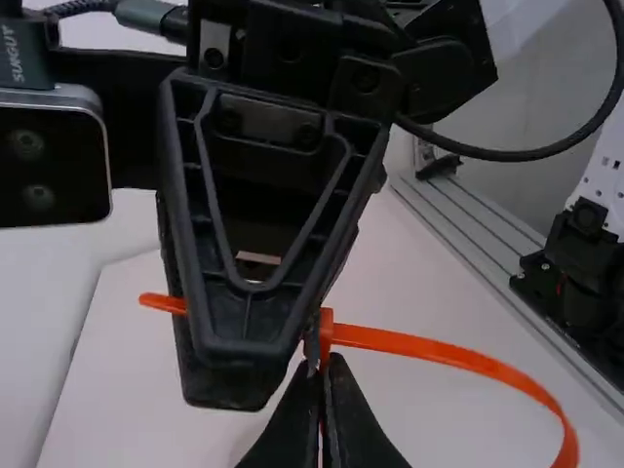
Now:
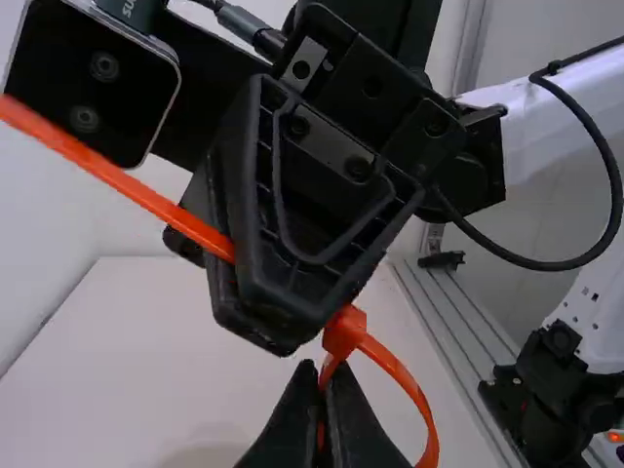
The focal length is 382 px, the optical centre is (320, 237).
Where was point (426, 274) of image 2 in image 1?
[428, 186]
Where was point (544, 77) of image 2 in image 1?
out of view
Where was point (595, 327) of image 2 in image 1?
[620, 195]
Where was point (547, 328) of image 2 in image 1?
[571, 208]
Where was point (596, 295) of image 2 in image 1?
[617, 163]
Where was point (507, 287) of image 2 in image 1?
[509, 172]
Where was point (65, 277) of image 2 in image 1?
[76, 299]
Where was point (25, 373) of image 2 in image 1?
[75, 402]
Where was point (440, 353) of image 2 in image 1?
[463, 261]
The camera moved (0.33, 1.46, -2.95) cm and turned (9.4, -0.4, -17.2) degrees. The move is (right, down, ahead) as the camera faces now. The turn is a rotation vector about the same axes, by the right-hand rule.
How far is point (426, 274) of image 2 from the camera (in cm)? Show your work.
In image 1: (428, 186)
Lens distortion: small
Without the rotation = (428, 186) rotated by (-9.4, 0.4, 17.2) degrees = (432, 283)
Parallax in y = 283 - 274 = 9 px, too small to triangulate
Depth ~ 83.6 cm
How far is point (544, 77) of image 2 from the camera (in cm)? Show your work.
In image 1: out of view, so can't triangulate
Depth ~ 24.1 cm
